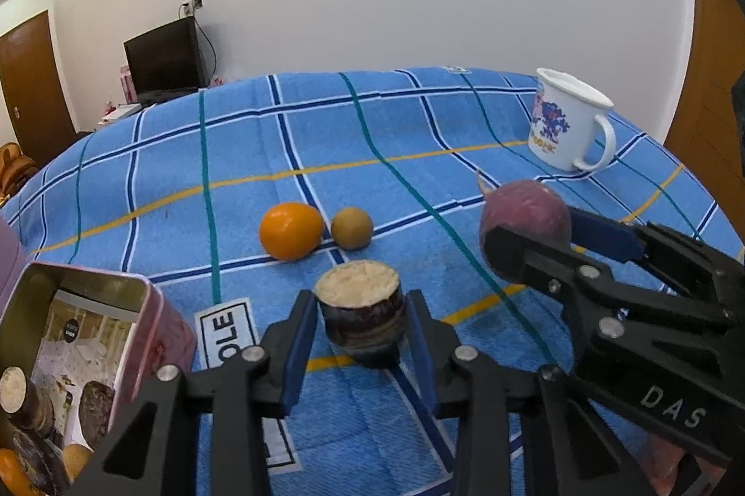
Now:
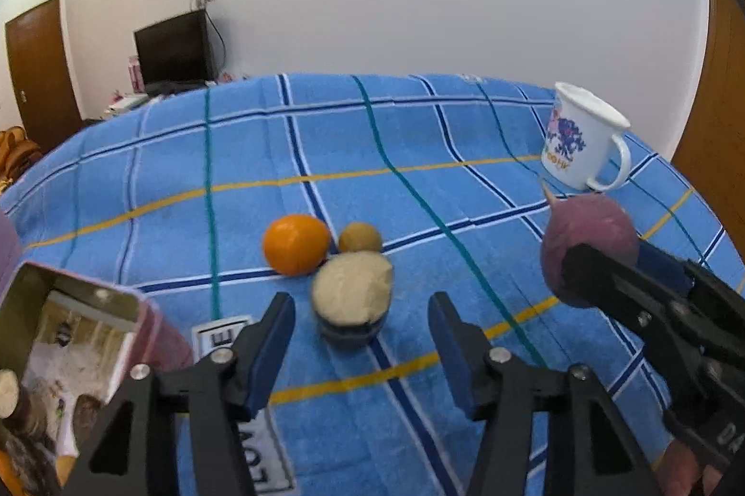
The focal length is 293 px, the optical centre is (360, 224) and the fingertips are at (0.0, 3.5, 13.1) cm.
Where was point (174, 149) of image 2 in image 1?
[171, 151]
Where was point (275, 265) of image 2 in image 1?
[271, 251]
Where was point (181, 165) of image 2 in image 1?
[178, 165]
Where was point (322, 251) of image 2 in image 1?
[315, 236]
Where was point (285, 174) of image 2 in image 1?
[279, 169]
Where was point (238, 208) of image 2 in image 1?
[234, 202]
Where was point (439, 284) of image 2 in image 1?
[428, 263]
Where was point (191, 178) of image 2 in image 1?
[187, 178]
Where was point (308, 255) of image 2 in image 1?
[302, 240]
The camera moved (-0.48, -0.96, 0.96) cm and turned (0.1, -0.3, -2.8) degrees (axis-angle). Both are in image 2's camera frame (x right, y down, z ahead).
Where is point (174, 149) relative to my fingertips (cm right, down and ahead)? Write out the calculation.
In image 1: (171, 151)
Lens distortion: too large to triangulate
Estimated depth ≈ 21.9 cm
Right of the camera ≈ -16.8 cm
Down from the camera ≈ -6.8 cm
Offset = (right, down, depth) − fingertips = (-16.8, -6.8, 21.9) − (0.0, 3.5, 13.1) = (-16.8, -10.3, 8.8) cm
Would the fingertips close on that exact spot? no
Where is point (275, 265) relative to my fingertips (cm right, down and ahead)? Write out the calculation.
In image 1: (271, 251)
Lens distortion: small
With the camera's turn undone = (271, 251) rotated by (-0.1, 0.3, 2.8) degrees = (271, 247)
Disparity in y = 247 − 265 = -18 px
Pixels from centre = 247 − 224 = 23 px
Depth = (focal length × move down − pixels from centre × move ahead) ÷ disparity = (293 × (-0.96) − 23 × 0.96) ÷ (-18) = (-281.28 − 22.08) ÷ (-18) = -303.36 ÷ (-18) = 16.9 cm
Right of the camera ≈ -5.1 cm
Down from the camera ≈ 2.5 cm
Offset = (right, down, depth) − fingertips = (-5.1, 2.5, 16.9) − (0.0, 3.5, 13.1) = (-5.1, -1.0, 3.8) cm
Would the fingertips close on that exact spot? no
